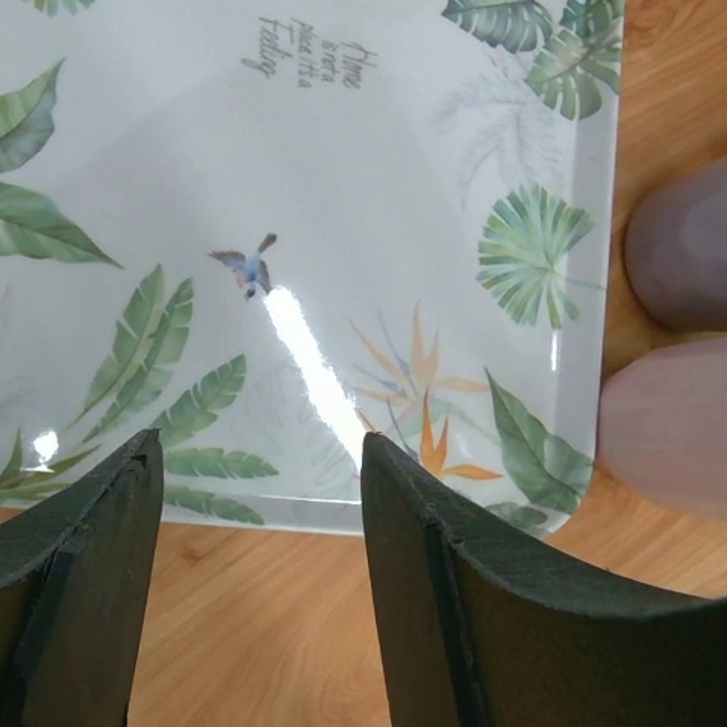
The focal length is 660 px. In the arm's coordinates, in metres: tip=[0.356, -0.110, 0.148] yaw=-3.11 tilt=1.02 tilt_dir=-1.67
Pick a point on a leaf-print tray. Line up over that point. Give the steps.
Leaf-print tray: pixel (261, 256)
Where the gripper would land: (191, 445)
Error right in the picture ~ 0.028 m
Error up in the picture ~ 0.083 m
Picture right, in the arm's axes = (cos(yaw), sin(yaw)) = (cos(-3.11), sin(-3.11)) = (-1.000, -0.032)
Picture up, in the arm's axes = (-sin(yaw), cos(yaw)) = (0.032, -1.000)
Move = error right * picture right + error up * picture up = 0.028 * (-1.000, -0.032) + 0.083 * (0.032, -1.000) = (-0.025, -0.084) m
New position = tip + move = (0.356, -0.110) + (-0.025, -0.084) = (0.331, -0.194) m
Distance to move = sqrt((-0.025)**2 + (-0.084)**2) = 0.088 m
Lined up before moving (within 0.02 m)? 0.088 >= 0.02, so no
